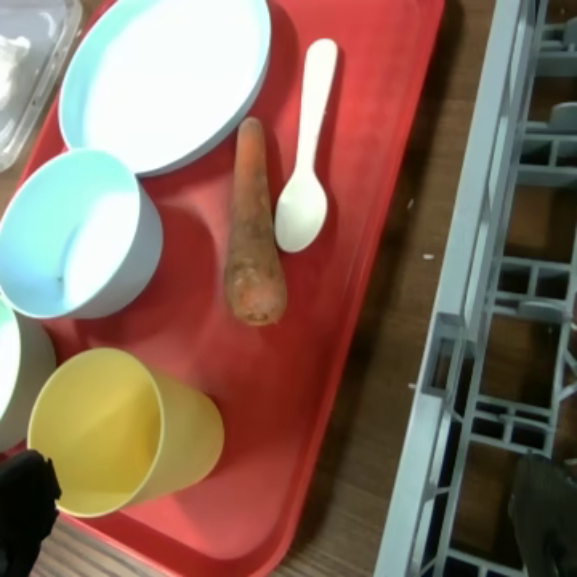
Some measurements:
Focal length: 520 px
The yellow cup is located 22.5cm from the end effector's fingertips.
